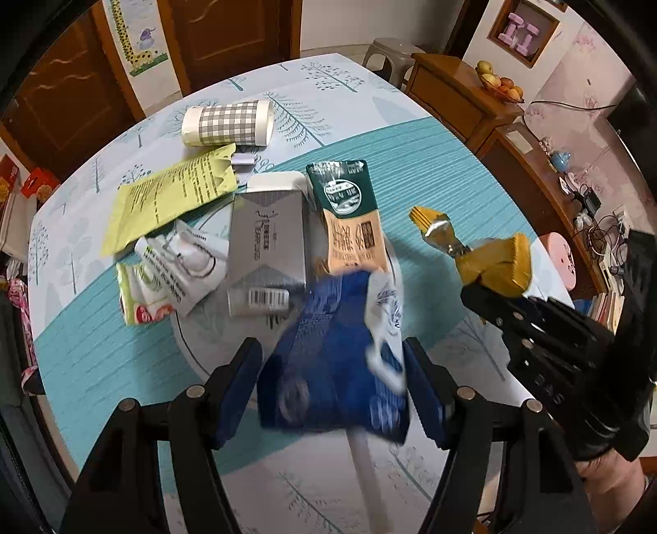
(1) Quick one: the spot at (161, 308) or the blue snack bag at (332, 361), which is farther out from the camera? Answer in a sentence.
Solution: In terms of distance to the camera, between the blue snack bag at (332, 361) and the spot at (161, 308) the larger belongs to the spot at (161, 308).
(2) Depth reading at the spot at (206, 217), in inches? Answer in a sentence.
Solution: The distance between the lens and the spot at (206, 217) is 8.4 in.
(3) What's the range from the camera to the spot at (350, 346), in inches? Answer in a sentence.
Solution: By my estimate, the spot at (350, 346) is 3.5 in from the camera.
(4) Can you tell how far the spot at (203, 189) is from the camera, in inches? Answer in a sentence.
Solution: The camera is separated from the spot at (203, 189) by 7.6 in.
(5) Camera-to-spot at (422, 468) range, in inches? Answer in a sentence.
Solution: From where the picture was taken, the spot at (422, 468) is about 6.4 in away.
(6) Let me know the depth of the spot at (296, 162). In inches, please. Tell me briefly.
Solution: The scene depth at the spot at (296, 162) is 9.5 in.
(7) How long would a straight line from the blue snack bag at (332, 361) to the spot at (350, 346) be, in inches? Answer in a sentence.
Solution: The Euclidean distance from the blue snack bag at (332, 361) to the spot at (350, 346) measures 0.3 in.
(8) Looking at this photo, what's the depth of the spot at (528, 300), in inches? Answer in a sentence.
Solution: In camera coordinates, the spot at (528, 300) has a depth of 5.3 in.
